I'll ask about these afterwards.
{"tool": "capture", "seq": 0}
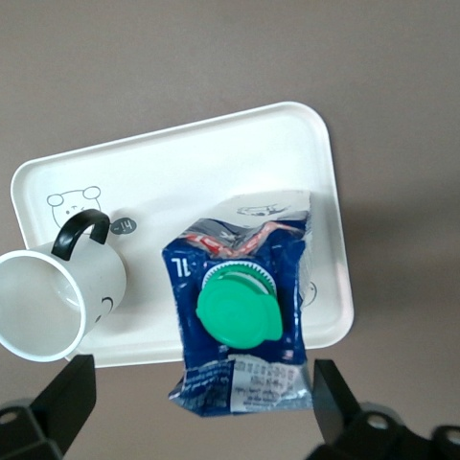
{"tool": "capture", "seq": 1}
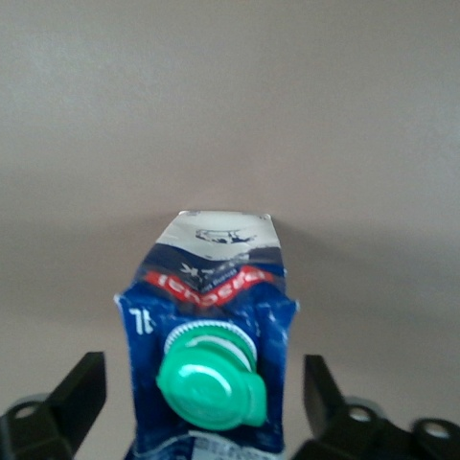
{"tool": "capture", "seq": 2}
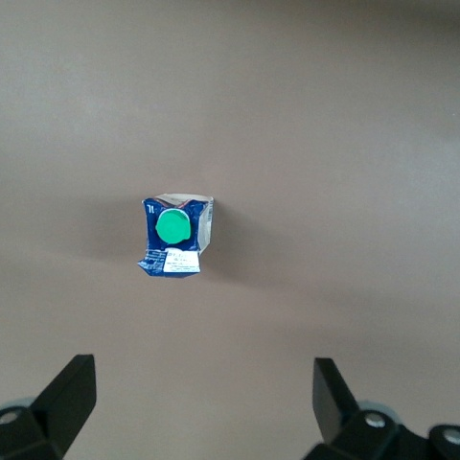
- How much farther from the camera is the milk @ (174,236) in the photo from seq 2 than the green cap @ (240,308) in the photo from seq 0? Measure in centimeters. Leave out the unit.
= 21.0
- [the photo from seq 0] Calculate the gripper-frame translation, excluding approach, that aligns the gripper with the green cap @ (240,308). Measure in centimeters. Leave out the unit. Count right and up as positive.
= [1.4, 3.1]
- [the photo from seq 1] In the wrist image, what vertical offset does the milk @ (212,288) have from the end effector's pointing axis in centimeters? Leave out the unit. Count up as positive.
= 3.8
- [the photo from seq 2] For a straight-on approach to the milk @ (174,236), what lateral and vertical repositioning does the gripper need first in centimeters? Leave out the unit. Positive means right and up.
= [-4.3, 3.2]
